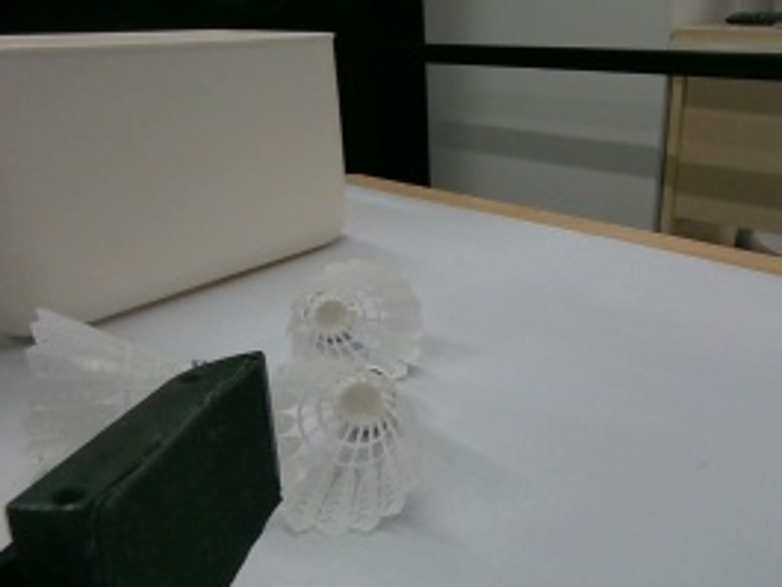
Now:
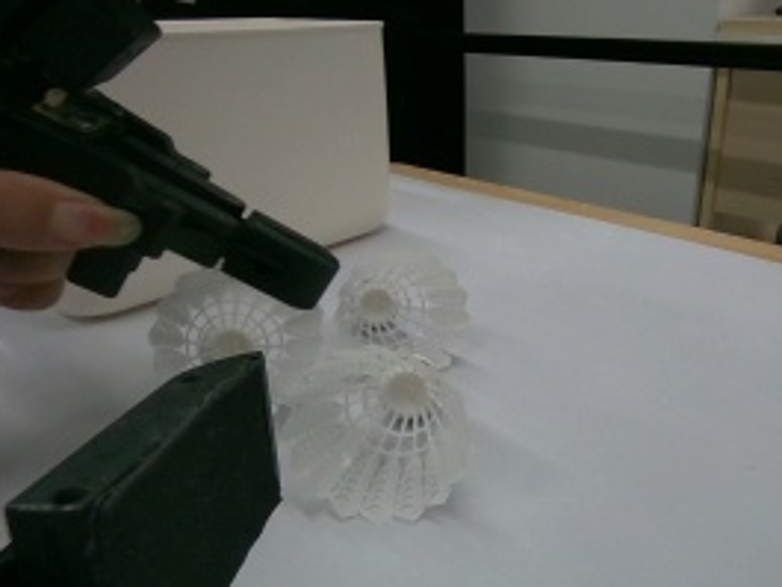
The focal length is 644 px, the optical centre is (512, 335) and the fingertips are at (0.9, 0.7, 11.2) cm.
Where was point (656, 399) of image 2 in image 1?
[616, 404]
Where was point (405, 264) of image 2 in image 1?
[361, 274]
